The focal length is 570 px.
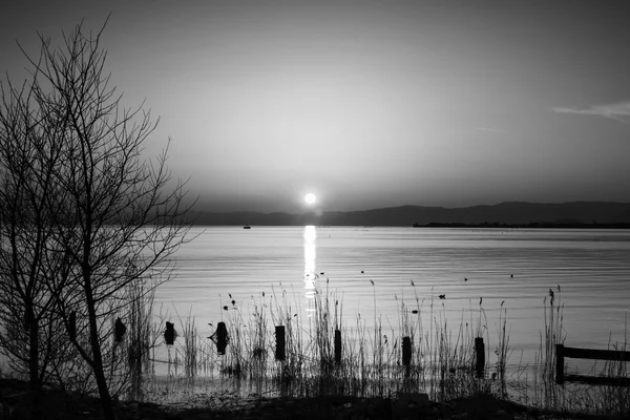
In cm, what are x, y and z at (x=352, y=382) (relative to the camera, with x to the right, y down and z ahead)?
(93, 431, 1427)

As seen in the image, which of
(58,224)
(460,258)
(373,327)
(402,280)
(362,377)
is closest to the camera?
(58,224)

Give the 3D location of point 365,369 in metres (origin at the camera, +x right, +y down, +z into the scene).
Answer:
(1.47, 4.58, 16.48)

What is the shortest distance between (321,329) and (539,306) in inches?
788

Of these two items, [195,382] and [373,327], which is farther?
[373,327]

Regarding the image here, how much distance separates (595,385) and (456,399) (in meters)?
5.17

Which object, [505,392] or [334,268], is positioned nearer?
[505,392]

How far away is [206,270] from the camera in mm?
54469

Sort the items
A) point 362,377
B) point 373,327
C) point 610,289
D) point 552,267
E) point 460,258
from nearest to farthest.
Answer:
point 362,377 → point 373,327 → point 610,289 → point 552,267 → point 460,258

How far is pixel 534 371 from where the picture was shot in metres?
17.1

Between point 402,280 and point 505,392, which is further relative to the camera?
point 402,280

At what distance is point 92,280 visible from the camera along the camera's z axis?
932 cm

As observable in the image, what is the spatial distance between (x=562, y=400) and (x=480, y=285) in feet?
92.2

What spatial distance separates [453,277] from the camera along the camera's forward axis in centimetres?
4756

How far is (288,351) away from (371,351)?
4426mm

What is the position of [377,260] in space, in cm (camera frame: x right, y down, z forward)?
(776, 632, 7106)

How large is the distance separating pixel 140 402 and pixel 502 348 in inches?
386

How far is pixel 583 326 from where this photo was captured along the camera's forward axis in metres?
25.8

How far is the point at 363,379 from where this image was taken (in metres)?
14.2

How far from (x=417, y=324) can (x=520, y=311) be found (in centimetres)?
789

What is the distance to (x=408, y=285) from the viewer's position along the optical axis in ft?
138

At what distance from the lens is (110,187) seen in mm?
9000

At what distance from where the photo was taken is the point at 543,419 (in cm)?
1157
